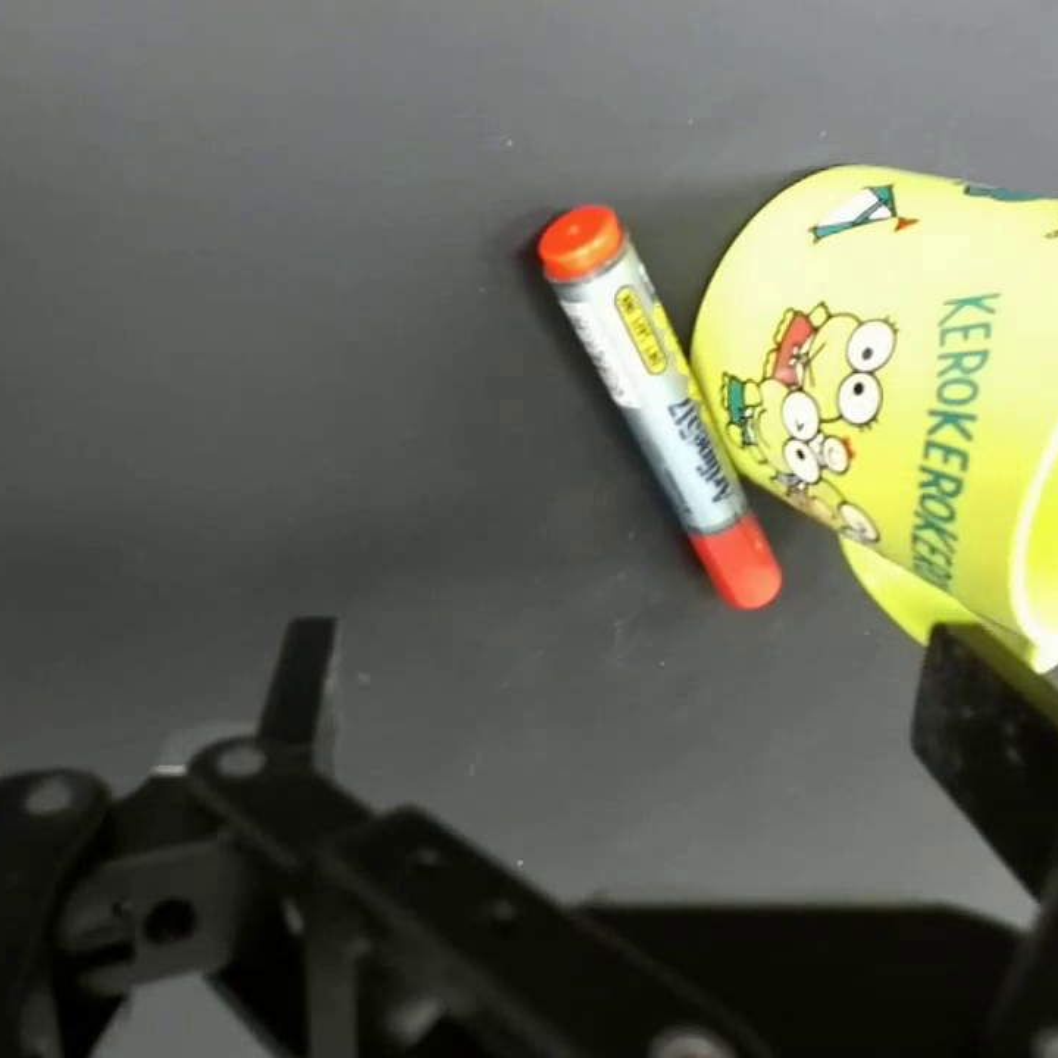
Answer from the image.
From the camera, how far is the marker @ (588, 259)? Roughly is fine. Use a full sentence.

The estimated depth of the marker @ (588, 259) from the camera is 23 centimeters.

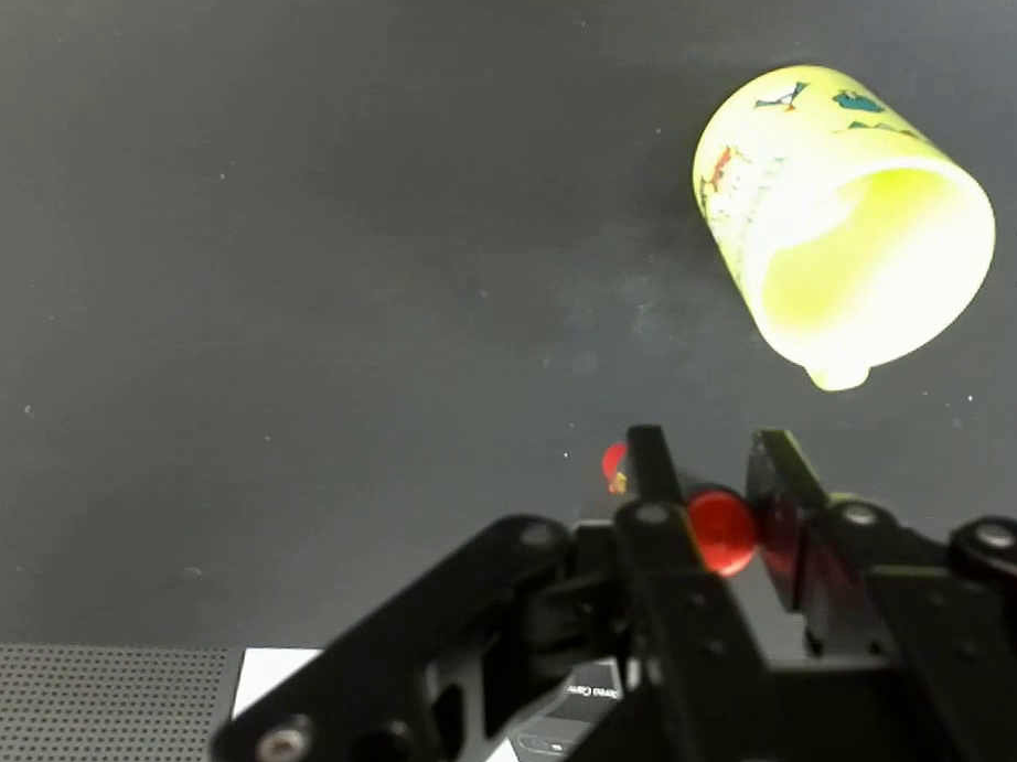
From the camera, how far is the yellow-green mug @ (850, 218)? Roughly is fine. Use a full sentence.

The estimated depth of the yellow-green mug @ (850, 218) from the camera is 35 centimeters.

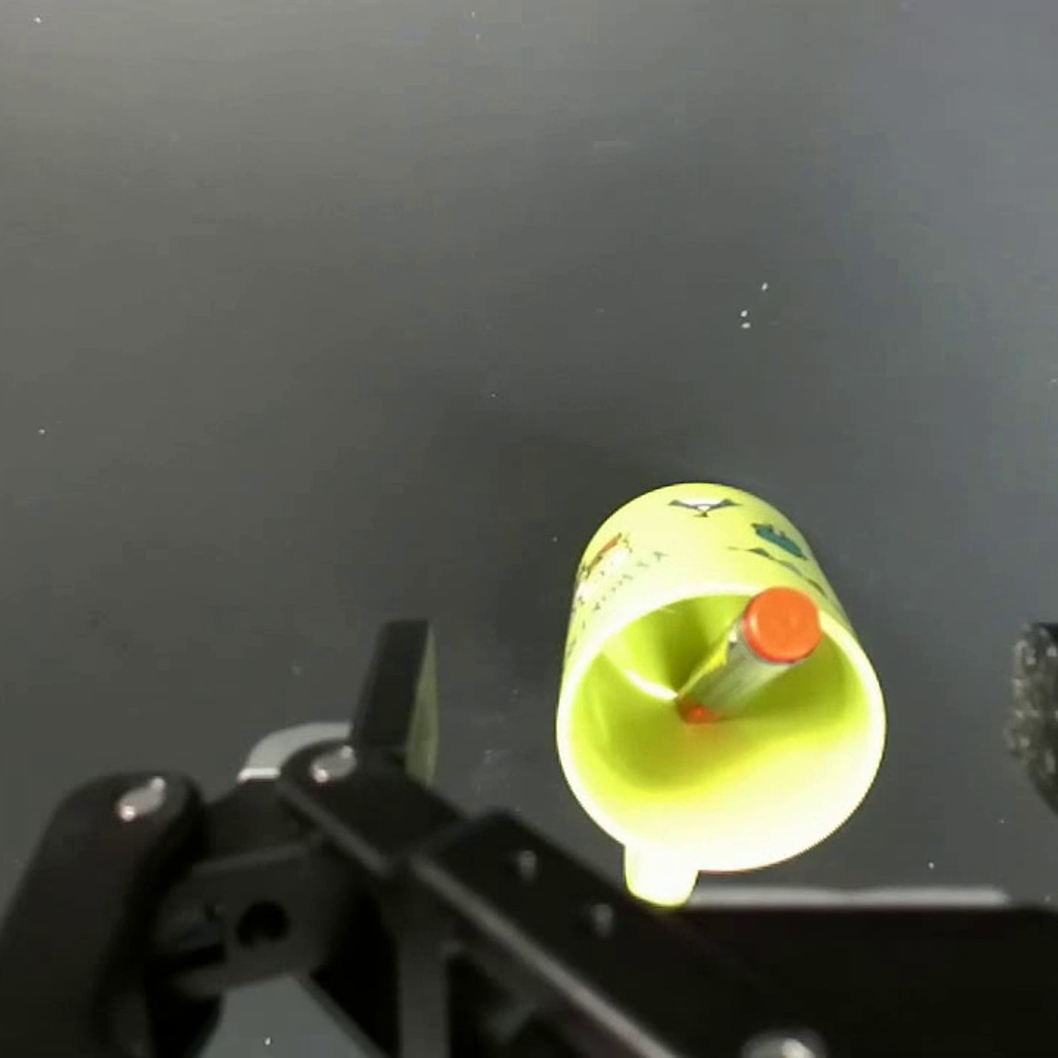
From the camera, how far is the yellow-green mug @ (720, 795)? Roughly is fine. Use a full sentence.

The estimated depth of the yellow-green mug @ (720, 795) from the camera is 33 centimeters.

